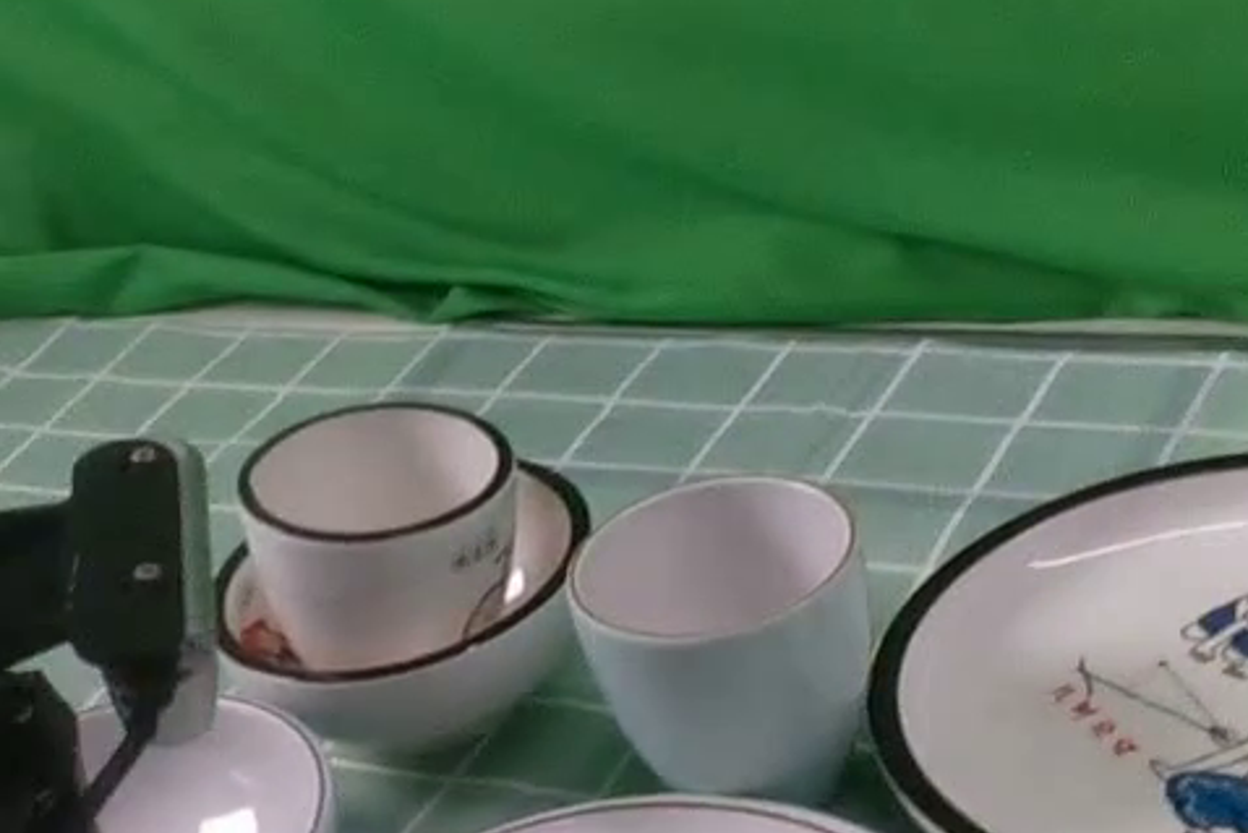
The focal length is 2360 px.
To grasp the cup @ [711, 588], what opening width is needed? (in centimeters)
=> 7.3
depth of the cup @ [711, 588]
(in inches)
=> 24.4
